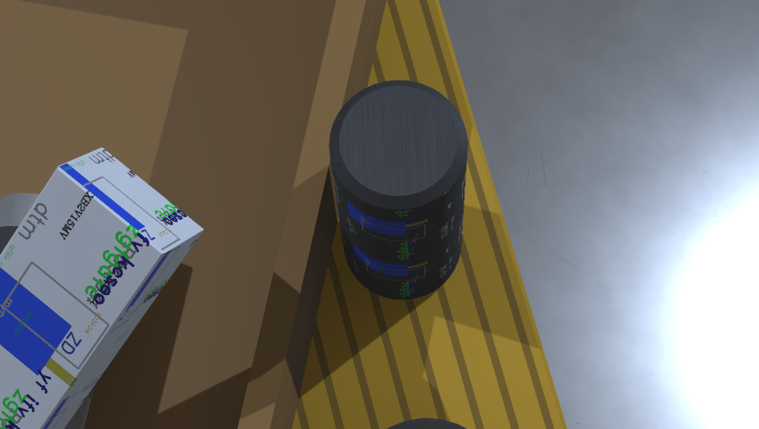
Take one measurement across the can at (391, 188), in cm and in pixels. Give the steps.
True size ≈ 5.2 cm
Opposite edges: (333, 185), (464, 193)
Size in pixels = √((464 − 333)² + (193 − 185)²) = 131 px
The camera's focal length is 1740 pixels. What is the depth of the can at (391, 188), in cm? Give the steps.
Distance = focal length × true size / size in pixels = 1740 × 5.2 / 131 = 69.1 cm
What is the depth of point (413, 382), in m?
0.768
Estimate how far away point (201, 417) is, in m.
0.762
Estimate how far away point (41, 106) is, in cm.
81.1
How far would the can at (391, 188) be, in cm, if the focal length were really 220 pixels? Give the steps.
Distance = focal length × true size / size in pixels = 220 × 5.2 / 131 = 8.7 cm
